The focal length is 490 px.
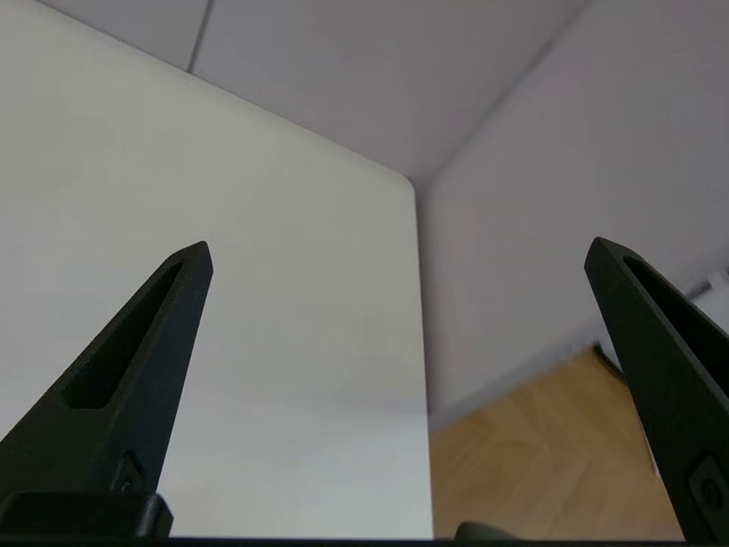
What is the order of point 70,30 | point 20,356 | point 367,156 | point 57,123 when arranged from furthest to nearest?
point 367,156 > point 70,30 > point 57,123 > point 20,356

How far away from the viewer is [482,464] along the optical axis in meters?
1.62

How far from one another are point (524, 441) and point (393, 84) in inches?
59.95

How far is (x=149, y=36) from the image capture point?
2.052 feet

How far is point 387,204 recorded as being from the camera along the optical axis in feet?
2.42

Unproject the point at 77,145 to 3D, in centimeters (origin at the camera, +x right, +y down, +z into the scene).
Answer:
(-30.5, -13.6, 51.1)

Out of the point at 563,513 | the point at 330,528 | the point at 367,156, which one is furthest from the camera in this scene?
the point at 563,513

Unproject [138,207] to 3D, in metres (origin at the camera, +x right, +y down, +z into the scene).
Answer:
(-0.237, -0.069, 0.506)

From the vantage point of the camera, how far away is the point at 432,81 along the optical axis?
665 mm

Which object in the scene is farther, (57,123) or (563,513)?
(563,513)

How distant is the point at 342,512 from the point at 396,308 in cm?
25.8

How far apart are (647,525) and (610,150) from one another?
1.95 meters

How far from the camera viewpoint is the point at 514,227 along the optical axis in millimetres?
558

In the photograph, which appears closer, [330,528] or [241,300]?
[330,528]

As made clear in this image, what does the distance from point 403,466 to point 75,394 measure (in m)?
0.45

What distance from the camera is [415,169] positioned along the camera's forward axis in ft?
2.55

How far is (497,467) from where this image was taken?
5.425ft

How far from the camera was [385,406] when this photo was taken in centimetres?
52.1

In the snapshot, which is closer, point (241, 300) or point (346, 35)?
point (241, 300)

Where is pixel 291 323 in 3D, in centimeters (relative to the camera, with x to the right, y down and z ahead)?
(-7.8, 5.3, 52.1)

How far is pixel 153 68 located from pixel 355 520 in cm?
59.8

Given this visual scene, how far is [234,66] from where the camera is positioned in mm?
655

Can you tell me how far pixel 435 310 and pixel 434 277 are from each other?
54 mm
